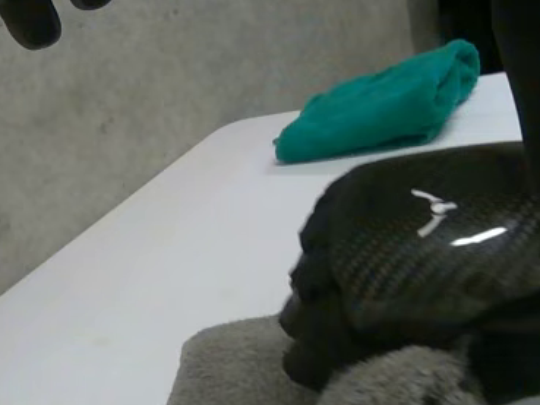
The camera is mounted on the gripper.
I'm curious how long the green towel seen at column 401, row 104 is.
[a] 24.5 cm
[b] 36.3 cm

a

